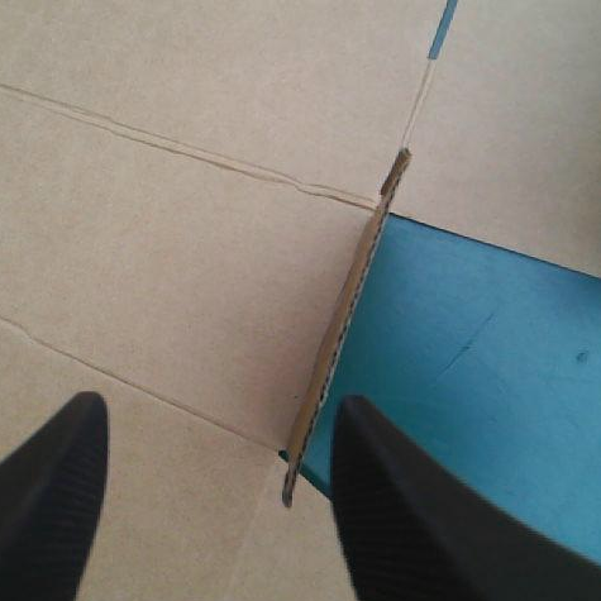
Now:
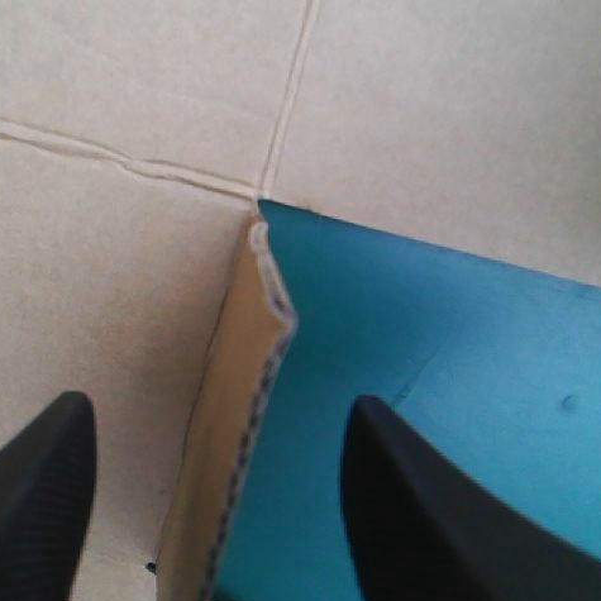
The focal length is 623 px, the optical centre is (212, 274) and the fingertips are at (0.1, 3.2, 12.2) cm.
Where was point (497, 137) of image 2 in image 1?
[528, 180]
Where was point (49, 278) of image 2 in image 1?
[241, 251]
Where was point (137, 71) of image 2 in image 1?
[312, 135]
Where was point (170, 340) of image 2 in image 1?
[312, 294]
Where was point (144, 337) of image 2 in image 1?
[296, 291]
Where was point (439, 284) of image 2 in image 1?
[493, 271]
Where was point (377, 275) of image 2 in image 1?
[452, 262]
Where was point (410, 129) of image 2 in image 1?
[474, 173]
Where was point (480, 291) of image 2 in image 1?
[520, 277]
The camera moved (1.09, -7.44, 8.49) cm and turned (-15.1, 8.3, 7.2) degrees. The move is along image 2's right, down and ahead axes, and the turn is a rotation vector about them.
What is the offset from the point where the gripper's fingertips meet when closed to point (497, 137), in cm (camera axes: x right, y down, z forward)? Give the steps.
Match in image 1: (528, 180)
Lens distortion: small
With the camera's turn undone = (528, 180) rotated by (15.1, -8.3, -7.2) degrees = (418, -23)
Parallax in y = -23 - 137 = -160 px
Pixels from centre = -23 - 274 = -297 px
Depth = (focal length * move down - pixels from centre * move ahead) / parallax = (623 * (-7.44) - (-297) * 8.49) / (-160) = (-4635.12 - (-2521.53)) / (-160) = -2113.59 / (-160) = 13.2 cm
Right of the camera = (x - centre x) * depth / focal length = (497 - 212) * 13.2 / 623 = 6.0 cm
Down from the camera = (y - centre y) * depth / focal length = (137 - 274) * 13.2 / 623 = -2.9 cm
Offset = (right, down, depth) - fingertips = (6.0, -2.9, 13.2) - (0.1, 3.2, 12.2) = (5.9, -6.1, 1.0) cm
Is that point where the fingertips would close? no
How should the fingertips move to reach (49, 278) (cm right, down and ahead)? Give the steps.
Match in image 1: (241, 251)
Lens distortion: small
With the camera's turn undone = (241, 251) rotated by (15.1, -8.3, -7.2) degrees = (135, 83)
Parallax in y = 83 - 278 = -195 px
Pixels from centre = 83 - 274 = -191 px
Depth = (focal length * move down - pixels from centre * move ahead) / parallax = (623 * (-7.44) - (-191) * 8.49) / (-195) = (-4635.12 - (-1621.59)) / (-195) = -3013.53 / (-195) = 15.5 cm
Right of the camera = (x - centre x) * depth / focal length = (49 - 212) * 15.5 / 623 = -4.1 cm
Down from the camera = (y - centre y) * depth / focal length = (278 - 274) * 15.5 / 623 = 0.1 cm
Offset = (right, down, depth) - fingertips = (-4.1, 0.1, 15.5) - (0.1, 3.2, 12.2) = (-4.2, -3.1, 3.3) cm
Is that point where the fingertips would close? no
